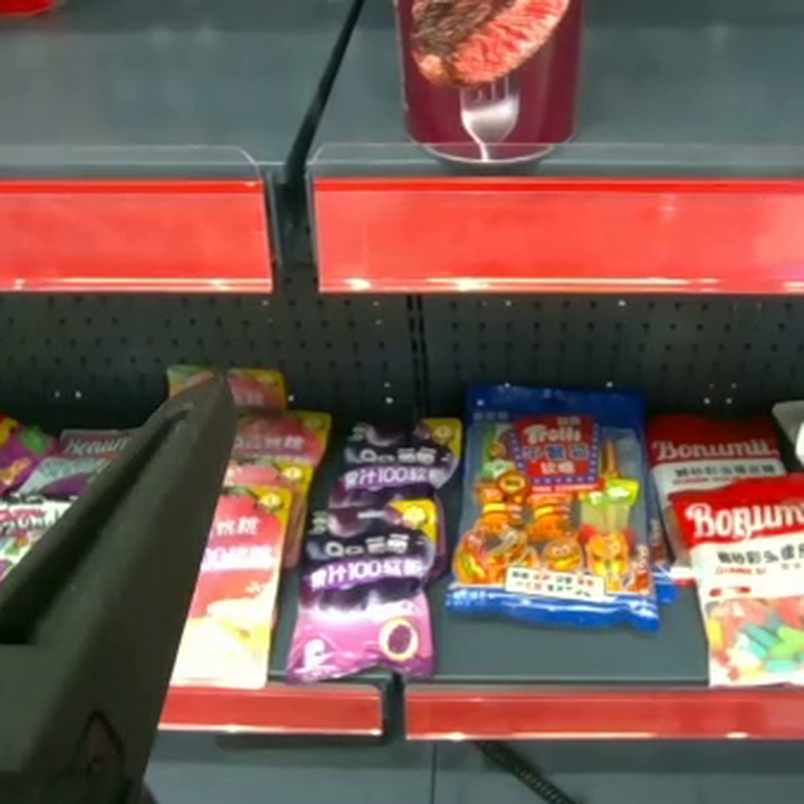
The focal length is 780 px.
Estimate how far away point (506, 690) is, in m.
0.591
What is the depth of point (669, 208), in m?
0.279
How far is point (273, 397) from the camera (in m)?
0.777
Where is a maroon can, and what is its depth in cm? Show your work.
Position in the image: (492, 48)
Edge pixels: (404, 82), (578, 82)
Size in pixels = 578 - 404 = 174 px
True size ~ 6.1 cm
Distance = focal length * true size / size in pixels = 780 * 6.1 / 174 = 27.3 cm
